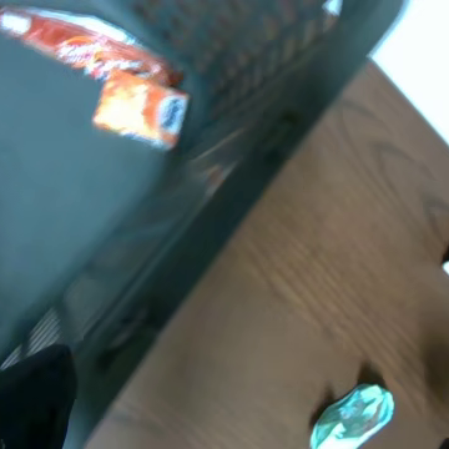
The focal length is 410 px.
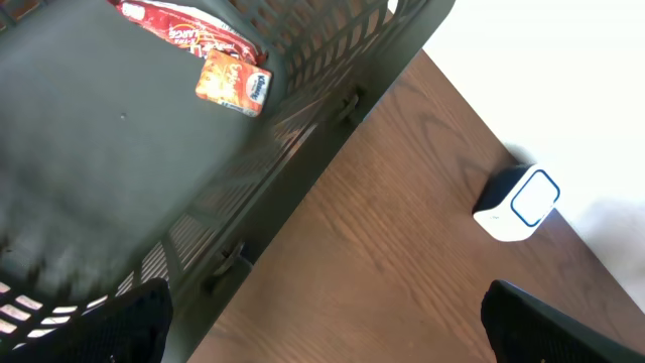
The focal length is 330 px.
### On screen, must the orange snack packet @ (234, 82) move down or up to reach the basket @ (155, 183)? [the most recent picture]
Down.

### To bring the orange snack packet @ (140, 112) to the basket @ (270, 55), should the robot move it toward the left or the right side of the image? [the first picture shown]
Right.

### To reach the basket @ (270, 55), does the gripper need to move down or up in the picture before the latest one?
Up.

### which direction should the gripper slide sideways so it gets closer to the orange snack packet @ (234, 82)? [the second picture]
Left.

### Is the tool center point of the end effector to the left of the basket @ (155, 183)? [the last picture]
No.

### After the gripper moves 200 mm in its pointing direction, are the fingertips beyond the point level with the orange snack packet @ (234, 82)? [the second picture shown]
No.

